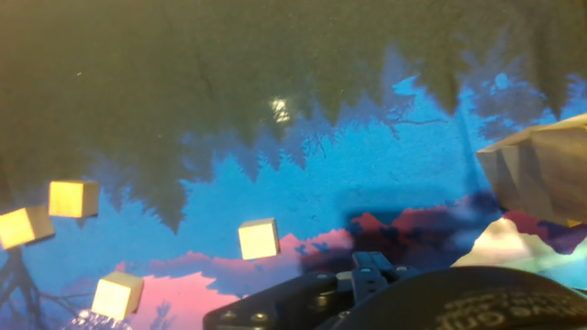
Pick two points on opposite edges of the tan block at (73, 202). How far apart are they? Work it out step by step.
Physical span ≈ 3.2 cm
Edge pixels: (73, 216), (75, 181)
Span in pixels = √((75 − 73)² + (216 − 181)²) = 35 px
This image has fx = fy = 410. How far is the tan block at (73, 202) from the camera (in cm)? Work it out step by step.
Distance from the camera = focal length × physical span ÷ span in pixels = 410 × 3.2 ÷ 35 = 37.5 cm
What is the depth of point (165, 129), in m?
0.392
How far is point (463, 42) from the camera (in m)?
0.387
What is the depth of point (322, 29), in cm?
38.8
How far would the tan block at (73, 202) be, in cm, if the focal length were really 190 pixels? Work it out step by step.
Distance from the camera = focal length × physical span ÷ span in pixels = 190 × 3.2 ÷ 35 = 17.4 cm
